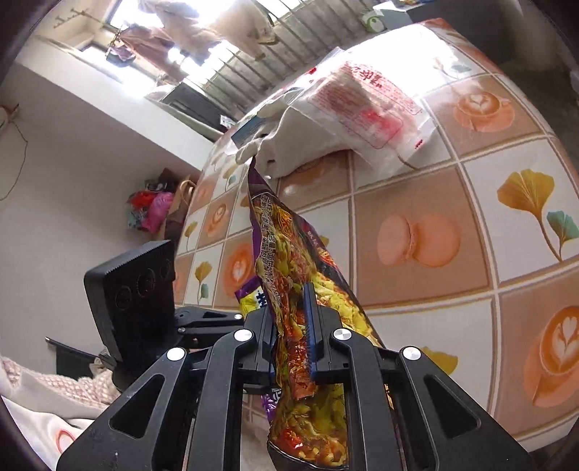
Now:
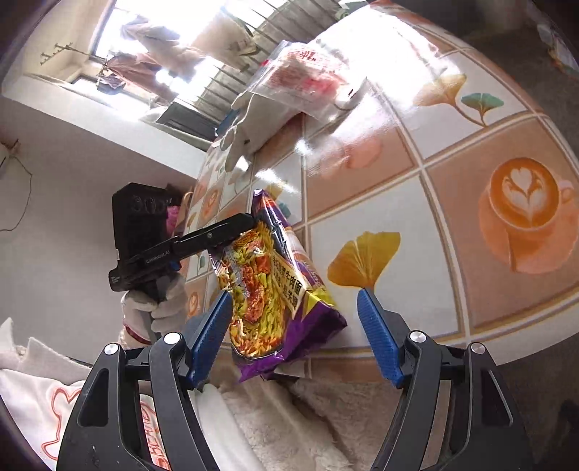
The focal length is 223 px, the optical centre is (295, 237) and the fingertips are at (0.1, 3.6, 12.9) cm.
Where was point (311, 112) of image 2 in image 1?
[367, 157]
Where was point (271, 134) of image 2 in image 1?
[304, 161]
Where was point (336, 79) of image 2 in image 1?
[405, 122]
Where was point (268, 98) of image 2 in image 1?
[311, 120]
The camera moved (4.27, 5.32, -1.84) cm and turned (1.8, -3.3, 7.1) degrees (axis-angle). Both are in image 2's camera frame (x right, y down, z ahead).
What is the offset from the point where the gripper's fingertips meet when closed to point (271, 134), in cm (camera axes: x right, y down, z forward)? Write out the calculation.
In image 1: (304, 161)
Lens distortion: small
Without the rotation = (304, 161) rotated by (-1.8, 3.3, -7.1) degrees = (308, 167)
Disparity in x = 308 - 271 = 37 px
Pixels from centre = 308 - 295 = 13 px
Depth = (focal length · move right - pixels from centre · move ahead) / disparity = (223 · 4.27 - 13 · (-1.84)) / 37 = (952.21 - (-23.92)) / 37 = 976.13 / 37 = 26.4 cm
Right of the camera ≈ -3.1 cm
Down from the camera ≈ -13.3 cm
Offset = (right, down, depth) - fingertips = (-3.1, -13.3, 26.4) - (0.1, 3.6, 12.9) = (-3.2, -16.9, 13.5) cm
Between the fingers? no
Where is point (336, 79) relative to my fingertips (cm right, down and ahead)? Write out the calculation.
In image 1: (405, 122)
Lens distortion: too large to triangulate
Depth ≈ 17.0 cm
Right of the camera ≈ 3.9 cm
Down from the camera ≈ -14.9 cm
Offset = (right, down, depth) - fingertips = (3.9, -14.9, 17.0) - (0.1, 3.6, 12.9) = (3.8, -18.5, 4.1) cm
Between the fingers? no
